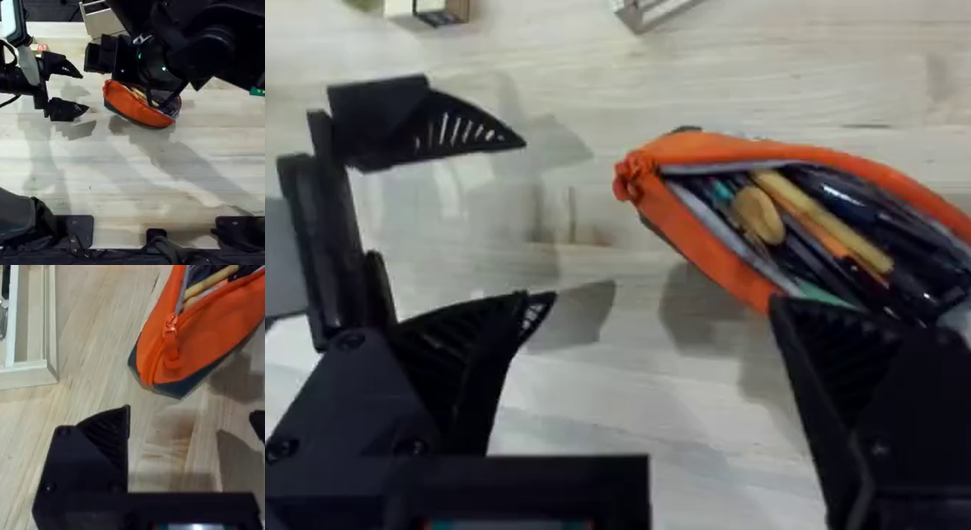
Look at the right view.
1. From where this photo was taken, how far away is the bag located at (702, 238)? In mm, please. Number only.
338
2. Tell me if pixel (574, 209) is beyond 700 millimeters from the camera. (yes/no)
no
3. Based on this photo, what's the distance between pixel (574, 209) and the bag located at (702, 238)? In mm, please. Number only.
128
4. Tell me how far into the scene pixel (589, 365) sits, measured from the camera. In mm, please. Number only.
425
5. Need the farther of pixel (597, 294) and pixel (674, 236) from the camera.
pixel (597, 294)
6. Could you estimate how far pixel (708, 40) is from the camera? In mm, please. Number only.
385
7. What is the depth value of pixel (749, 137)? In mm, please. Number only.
373
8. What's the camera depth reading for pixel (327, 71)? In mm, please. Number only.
527
